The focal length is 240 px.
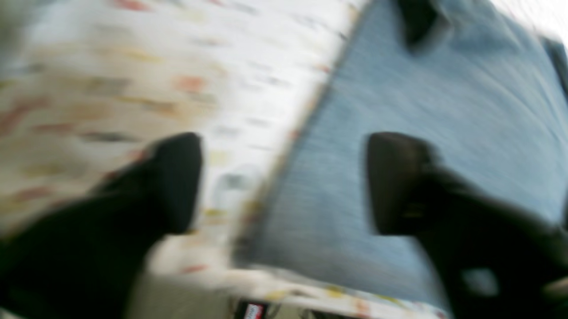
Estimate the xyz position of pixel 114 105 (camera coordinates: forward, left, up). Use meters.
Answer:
(0.165, 0.120, 0.040)

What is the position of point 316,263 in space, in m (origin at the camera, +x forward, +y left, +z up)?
(0.203, -0.024, -0.085)

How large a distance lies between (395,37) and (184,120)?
0.676 feet

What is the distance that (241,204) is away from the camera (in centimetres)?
19.2

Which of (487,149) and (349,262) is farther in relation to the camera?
(487,149)

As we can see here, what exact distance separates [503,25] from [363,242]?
30.5 centimetres

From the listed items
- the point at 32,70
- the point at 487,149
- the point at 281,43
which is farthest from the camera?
the point at 487,149

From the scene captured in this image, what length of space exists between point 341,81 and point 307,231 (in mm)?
136

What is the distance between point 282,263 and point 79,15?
0.225m

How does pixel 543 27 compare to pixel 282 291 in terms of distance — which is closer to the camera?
pixel 282 291

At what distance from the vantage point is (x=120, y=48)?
0.165 metres

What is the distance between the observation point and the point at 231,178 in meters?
0.190

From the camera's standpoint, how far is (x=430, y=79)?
24.6 cm

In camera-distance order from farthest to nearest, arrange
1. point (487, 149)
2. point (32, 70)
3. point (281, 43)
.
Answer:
point (487, 149) > point (281, 43) > point (32, 70)

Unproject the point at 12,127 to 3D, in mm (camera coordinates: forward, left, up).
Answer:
(143, 168, 21)

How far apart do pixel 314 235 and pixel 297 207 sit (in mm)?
29

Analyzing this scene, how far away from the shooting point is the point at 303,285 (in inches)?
7.80

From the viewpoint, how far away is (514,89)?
0.287 m

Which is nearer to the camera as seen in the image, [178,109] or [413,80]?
[178,109]

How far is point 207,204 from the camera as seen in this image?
18.4 cm

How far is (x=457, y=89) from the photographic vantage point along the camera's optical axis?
0.847 ft

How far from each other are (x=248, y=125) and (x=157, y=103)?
0.067m

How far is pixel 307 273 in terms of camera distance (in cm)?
20.1
